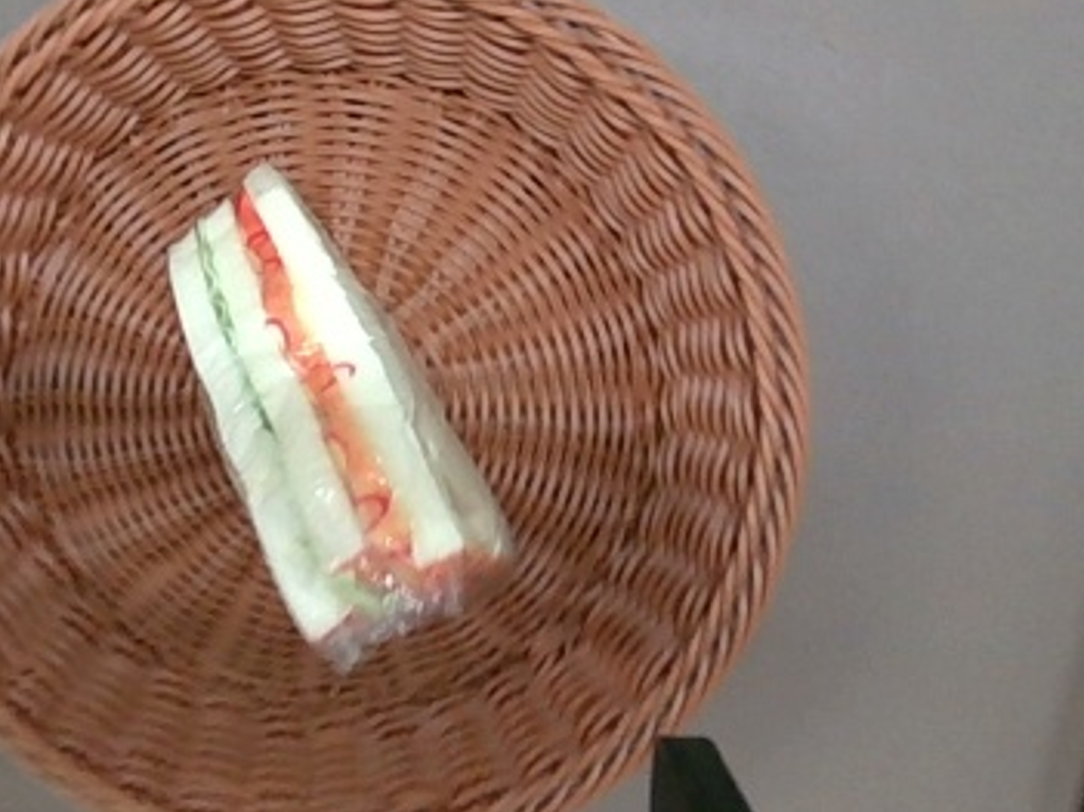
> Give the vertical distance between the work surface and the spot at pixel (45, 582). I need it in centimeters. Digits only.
1.7
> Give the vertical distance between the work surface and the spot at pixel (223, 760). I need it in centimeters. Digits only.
3.3
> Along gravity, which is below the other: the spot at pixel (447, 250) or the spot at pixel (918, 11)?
spot at pixel (918, 11)
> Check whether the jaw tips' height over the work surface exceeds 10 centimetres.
Yes
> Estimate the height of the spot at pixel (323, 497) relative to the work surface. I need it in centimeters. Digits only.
11.7
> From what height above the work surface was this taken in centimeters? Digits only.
41.1
